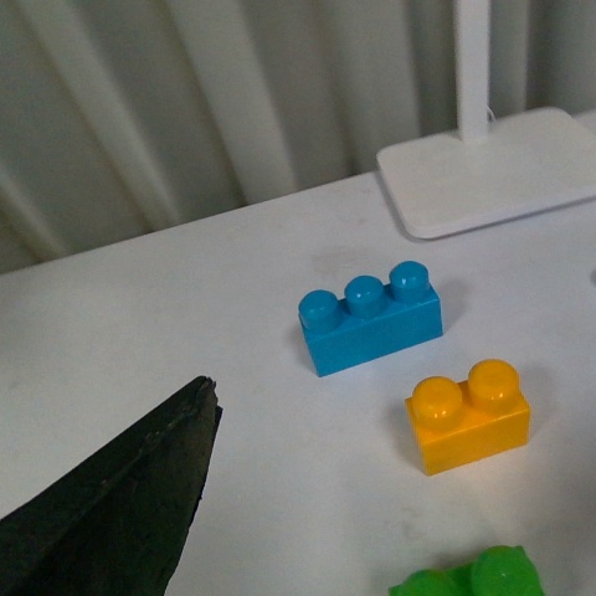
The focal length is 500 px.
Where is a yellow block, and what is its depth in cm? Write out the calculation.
Pixel: (468, 415)
Opposite edges: (414, 431), (524, 397)
Size in pixels = sqrt((524 - 414)**2 + (431 - 397)**2) = 115 px
True size ~ 6.3 cm
Depth = focal length * true size / size in pixels = 500 * 6.3 / 115 = 27.4 cm
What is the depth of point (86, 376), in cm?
39.8
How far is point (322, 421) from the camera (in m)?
0.328
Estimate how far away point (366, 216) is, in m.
0.491
